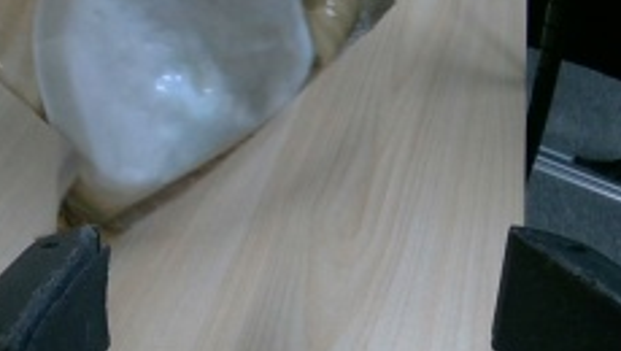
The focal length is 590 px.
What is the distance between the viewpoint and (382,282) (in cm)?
21.2

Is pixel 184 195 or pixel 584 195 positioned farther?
pixel 584 195

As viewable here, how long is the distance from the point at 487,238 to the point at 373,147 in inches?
2.41

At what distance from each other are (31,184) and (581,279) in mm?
178

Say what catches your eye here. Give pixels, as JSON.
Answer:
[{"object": "pouch", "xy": [166, 36]}]

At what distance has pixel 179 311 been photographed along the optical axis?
0.181m

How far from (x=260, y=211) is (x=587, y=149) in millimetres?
1442

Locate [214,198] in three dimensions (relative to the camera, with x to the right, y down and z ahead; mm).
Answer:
(-36, 9, 218)

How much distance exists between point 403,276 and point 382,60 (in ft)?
0.444

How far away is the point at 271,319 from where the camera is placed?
18.8 centimetres

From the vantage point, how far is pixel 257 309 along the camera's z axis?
19.0 cm

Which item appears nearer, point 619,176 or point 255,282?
point 255,282

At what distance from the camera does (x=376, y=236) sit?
0.226 metres

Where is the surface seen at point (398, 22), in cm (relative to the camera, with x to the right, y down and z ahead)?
(4.8, -8.4, 34.3)

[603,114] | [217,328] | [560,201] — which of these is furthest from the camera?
[603,114]

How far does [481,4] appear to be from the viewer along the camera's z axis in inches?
15.22

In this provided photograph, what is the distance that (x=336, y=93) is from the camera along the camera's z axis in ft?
0.928

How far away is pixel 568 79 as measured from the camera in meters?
1.700
